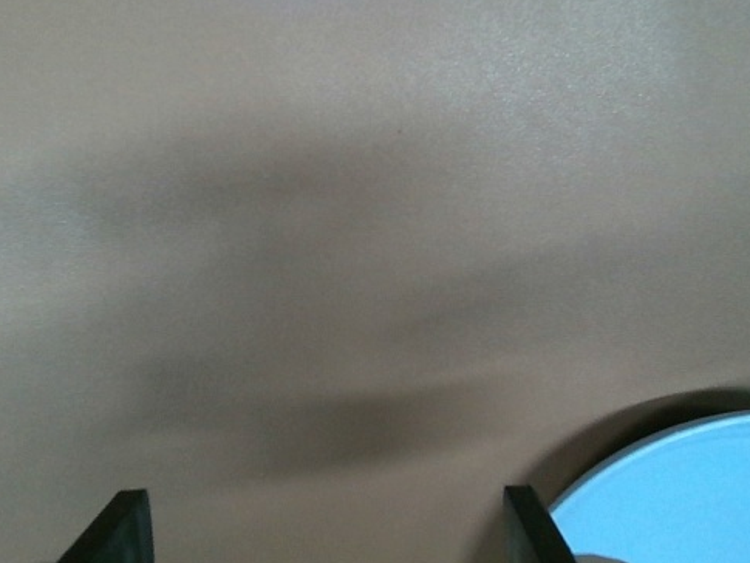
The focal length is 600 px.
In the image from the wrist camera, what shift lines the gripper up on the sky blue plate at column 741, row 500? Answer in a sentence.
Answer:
For the TCP to aim directly at the sky blue plate, the required in-plane correction is 15.4 cm right and 3.3 cm down.
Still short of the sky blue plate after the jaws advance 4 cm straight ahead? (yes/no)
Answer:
yes
